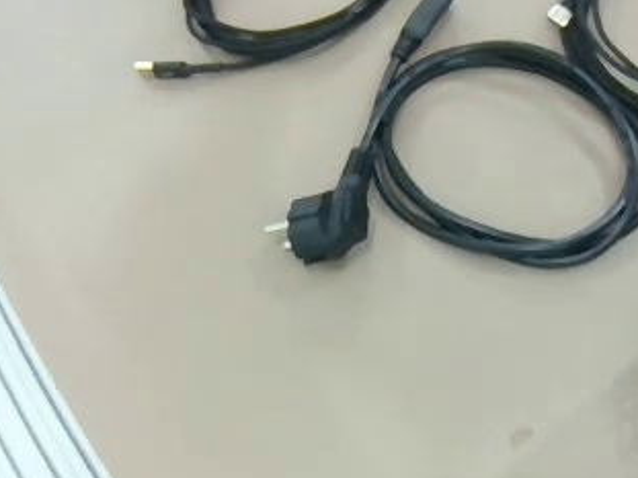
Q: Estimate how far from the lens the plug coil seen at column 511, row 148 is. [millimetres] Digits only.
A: 416
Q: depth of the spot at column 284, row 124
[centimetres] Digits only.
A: 45.0
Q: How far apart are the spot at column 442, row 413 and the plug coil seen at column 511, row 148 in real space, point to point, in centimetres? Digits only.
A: 15.7
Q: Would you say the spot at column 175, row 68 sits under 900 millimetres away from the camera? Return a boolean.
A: True
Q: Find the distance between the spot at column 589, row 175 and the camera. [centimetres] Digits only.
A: 40.1
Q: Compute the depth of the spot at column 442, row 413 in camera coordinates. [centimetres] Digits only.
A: 36.9
